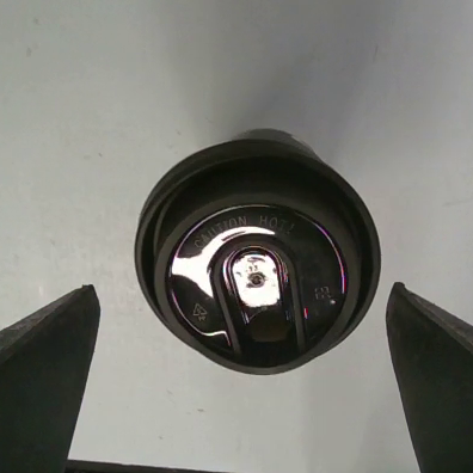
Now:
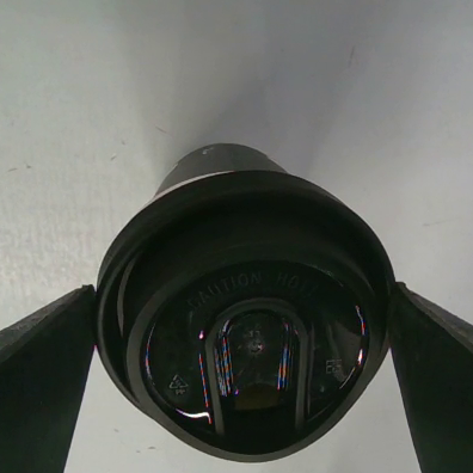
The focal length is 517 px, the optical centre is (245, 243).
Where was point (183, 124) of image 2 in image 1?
[229, 116]
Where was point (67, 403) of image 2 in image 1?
on the gripper
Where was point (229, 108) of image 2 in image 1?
[269, 100]
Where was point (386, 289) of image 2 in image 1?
moved
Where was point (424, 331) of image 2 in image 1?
on the gripper
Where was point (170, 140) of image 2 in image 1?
[218, 129]
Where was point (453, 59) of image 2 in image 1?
[467, 52]
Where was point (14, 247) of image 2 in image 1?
[86, 225]
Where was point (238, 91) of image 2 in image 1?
[276, 86]
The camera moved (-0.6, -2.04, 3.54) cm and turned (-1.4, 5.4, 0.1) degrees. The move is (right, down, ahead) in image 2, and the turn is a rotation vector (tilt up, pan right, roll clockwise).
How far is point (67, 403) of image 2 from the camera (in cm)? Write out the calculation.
In image 1: it moves with the camera, so can't triangulate
Depth by eye ≈ 12.4 cm
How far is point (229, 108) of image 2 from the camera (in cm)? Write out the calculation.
In image 1: (269, 100)
Lens distortion: small
Corrected for the turn = (269, 100) rotated by (1.4, -5.4, -0.1) degrees = (220, 86)
Parallax in y = 86 − 108 = -22 px
Pixels from centre = 86 − 243 = -157 px
Depth = (focal length × move down − pixels from centre × move ahead) ÷ parallax = (517 × (-2.04) − (-157) × 3.54) ÷ (-22) = (-1054.68 − (-555.78)) ÷ (-22) = -498.9 ÷ (-22) = 22.7 cm
